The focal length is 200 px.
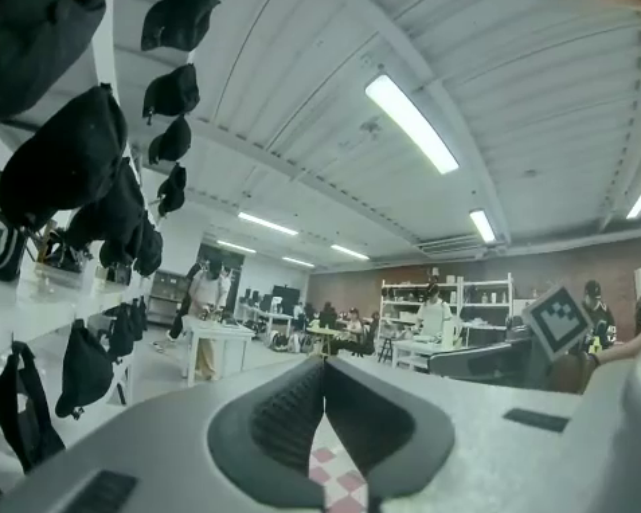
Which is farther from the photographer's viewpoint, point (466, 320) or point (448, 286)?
point (448, 286)

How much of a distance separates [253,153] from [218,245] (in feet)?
9.61

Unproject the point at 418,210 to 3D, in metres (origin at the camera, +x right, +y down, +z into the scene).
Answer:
(1.680, -0.795, 3.224)

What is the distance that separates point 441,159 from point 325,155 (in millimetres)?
1324

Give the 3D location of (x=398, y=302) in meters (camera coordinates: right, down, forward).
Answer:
(1.845, 1.099, 4.548)

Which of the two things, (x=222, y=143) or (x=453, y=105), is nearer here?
(x=453, y=105)

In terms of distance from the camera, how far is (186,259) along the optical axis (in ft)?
13.07

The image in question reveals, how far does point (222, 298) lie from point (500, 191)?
160.55 inches

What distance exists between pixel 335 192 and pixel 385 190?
745 mm

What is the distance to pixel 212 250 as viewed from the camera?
172.89 inches

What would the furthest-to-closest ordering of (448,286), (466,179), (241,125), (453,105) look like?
(448,286)
(466,179)
(241,125)
(453,105)

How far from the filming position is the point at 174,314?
3.72 meters

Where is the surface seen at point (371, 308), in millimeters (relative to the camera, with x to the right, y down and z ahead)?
(1225, 1243, 4685)

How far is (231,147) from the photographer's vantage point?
2.06 metres

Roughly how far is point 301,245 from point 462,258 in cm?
372.1

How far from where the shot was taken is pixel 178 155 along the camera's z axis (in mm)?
689

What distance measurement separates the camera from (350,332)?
362.5 centimetres

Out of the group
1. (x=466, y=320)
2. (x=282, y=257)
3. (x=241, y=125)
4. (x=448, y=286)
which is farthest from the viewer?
(x=282, y=257)

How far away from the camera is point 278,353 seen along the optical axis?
3.80 m

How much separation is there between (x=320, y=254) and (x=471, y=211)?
3.39 m

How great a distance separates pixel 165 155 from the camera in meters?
0.65

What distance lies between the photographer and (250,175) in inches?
112.28

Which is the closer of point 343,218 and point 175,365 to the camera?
point 175,365
